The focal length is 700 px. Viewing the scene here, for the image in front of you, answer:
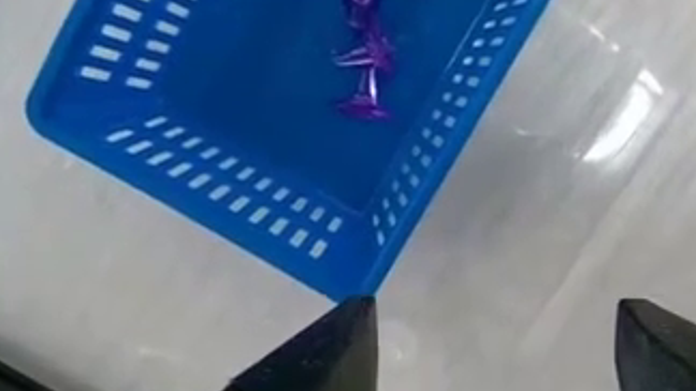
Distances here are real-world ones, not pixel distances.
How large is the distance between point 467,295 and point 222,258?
0.305 ft

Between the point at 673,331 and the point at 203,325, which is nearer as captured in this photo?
the point at 673,331

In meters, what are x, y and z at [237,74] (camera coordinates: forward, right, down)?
(0.253, -0.038, -0.043)

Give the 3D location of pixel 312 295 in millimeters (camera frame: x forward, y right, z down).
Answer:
(266, -13, 38)

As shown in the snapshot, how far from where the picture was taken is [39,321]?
0.919ft

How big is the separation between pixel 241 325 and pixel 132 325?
42mm

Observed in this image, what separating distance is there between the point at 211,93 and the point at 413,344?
4.67 inches

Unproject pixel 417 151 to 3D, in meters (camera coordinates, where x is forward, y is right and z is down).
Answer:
(0.232, 0.024, -0.015)

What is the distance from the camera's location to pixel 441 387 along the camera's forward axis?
0.871ft

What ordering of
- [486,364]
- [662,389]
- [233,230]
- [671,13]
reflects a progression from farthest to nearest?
1. [486,364]
2. [671,13]
3. [233,230]
4. [662,389]

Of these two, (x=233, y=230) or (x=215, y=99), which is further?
(x=215, y=99)

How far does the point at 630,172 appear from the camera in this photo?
0.810ft

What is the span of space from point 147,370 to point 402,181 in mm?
128

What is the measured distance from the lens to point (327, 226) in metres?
0.236

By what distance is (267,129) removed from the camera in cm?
25.4

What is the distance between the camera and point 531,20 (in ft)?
0.622

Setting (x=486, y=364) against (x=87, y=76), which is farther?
(x=486, y=364)

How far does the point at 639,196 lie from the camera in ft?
0.812

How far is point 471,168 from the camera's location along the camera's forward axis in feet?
0.833

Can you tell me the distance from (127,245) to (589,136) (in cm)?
17.7

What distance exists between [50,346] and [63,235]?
0.044 meters

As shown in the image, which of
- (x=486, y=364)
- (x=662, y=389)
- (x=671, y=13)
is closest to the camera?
(x=662, y=389)

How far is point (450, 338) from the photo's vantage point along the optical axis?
0.263 metres
